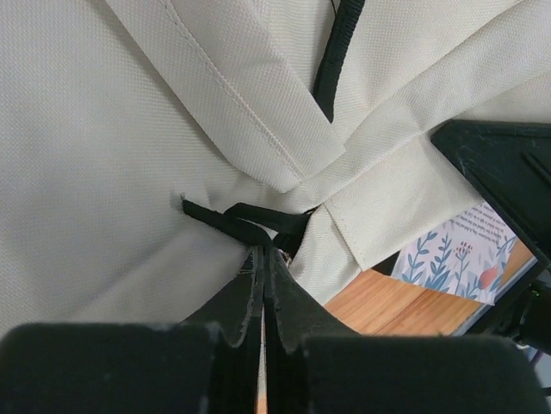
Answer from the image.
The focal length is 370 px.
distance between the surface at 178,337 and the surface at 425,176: 170 millimeters
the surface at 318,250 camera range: 174 millimeters
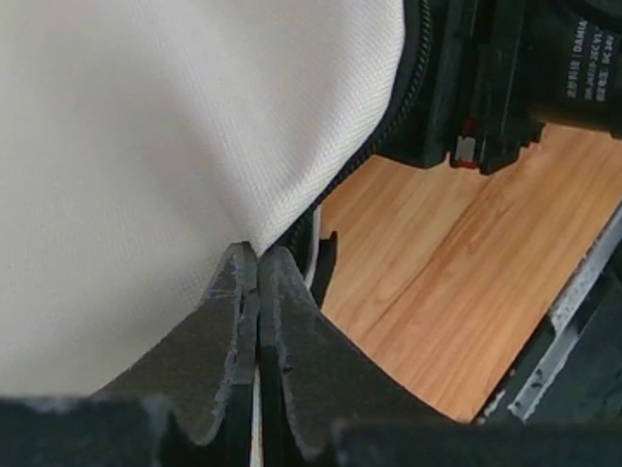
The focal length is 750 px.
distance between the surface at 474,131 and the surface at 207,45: 141 millimeters
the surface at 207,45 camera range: 170 millimeters
